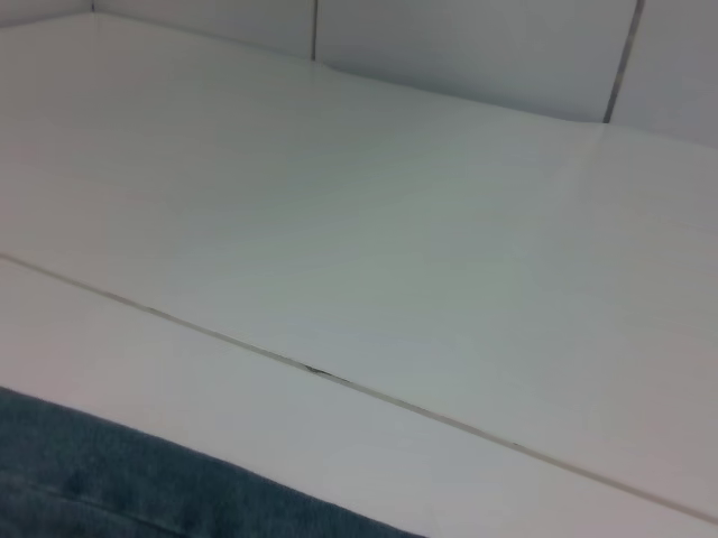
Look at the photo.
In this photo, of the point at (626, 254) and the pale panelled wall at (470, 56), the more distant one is the pale panelled wall at (470, 56).
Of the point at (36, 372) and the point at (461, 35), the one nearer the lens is the point at (36, 372).
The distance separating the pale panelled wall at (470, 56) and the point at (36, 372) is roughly 26.4 inches.
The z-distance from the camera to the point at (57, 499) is 11.8 inches.
